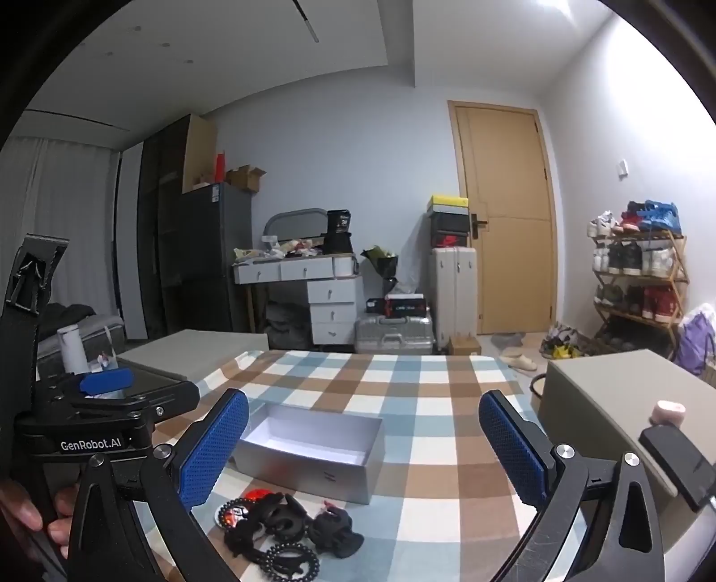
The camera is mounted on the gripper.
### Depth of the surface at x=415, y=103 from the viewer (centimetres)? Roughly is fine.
192 cm

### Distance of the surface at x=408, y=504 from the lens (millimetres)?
249 mm

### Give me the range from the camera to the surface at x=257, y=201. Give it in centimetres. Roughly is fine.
229 cm

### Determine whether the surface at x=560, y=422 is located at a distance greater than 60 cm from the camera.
no

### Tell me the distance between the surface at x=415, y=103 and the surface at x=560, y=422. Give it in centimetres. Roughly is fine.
257 cm

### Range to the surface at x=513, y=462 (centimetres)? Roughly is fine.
8 cm

